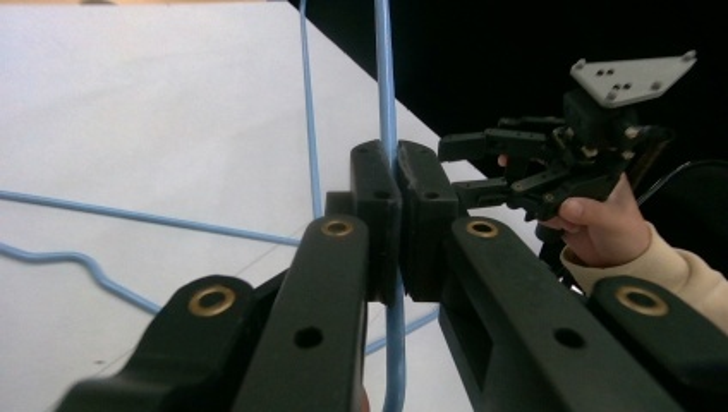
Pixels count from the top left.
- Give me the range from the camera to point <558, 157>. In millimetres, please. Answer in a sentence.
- That's 292 millimeters.
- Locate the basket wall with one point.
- The camera can't see the basket wall from here.
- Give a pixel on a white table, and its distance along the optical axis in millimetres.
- <155, 103>, 308 millimeters
